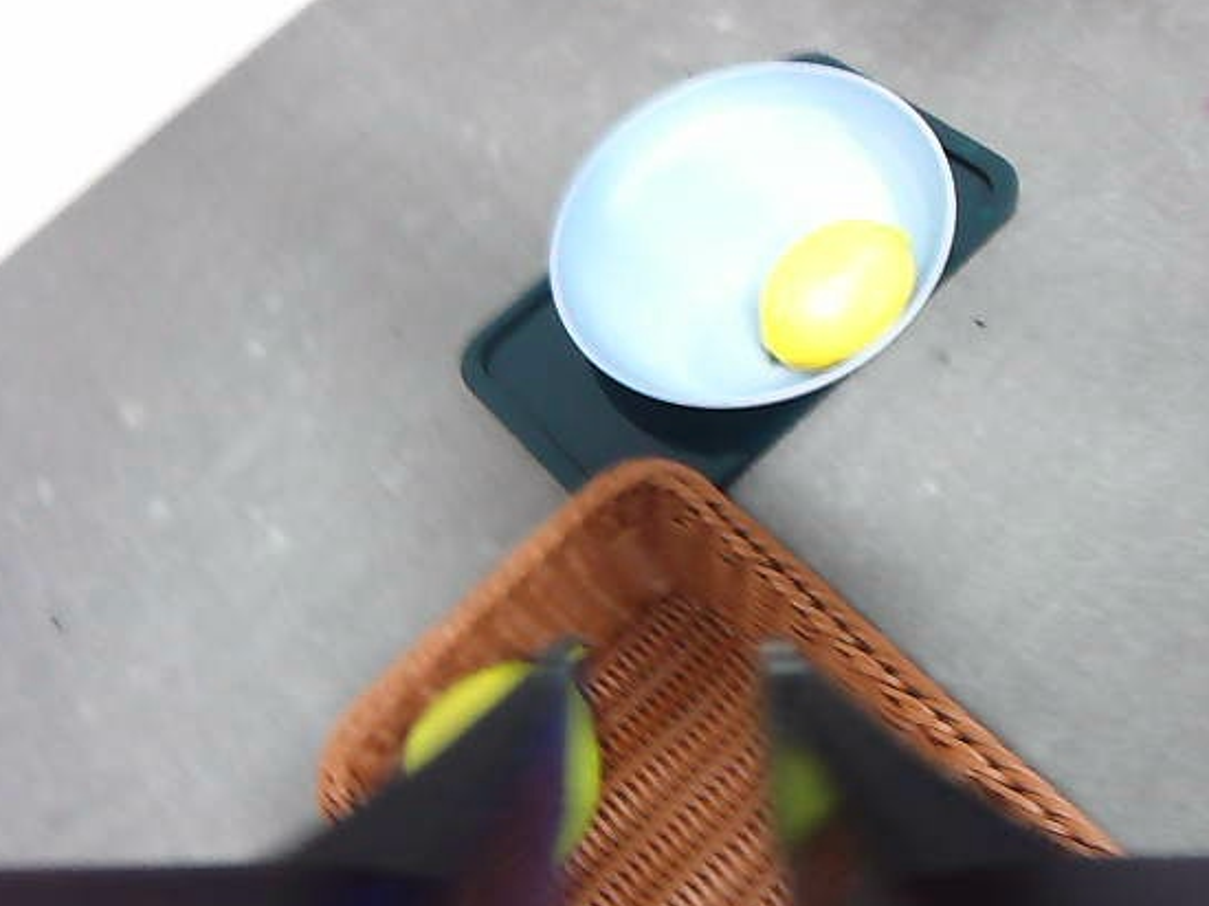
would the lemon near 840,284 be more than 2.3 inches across Yes
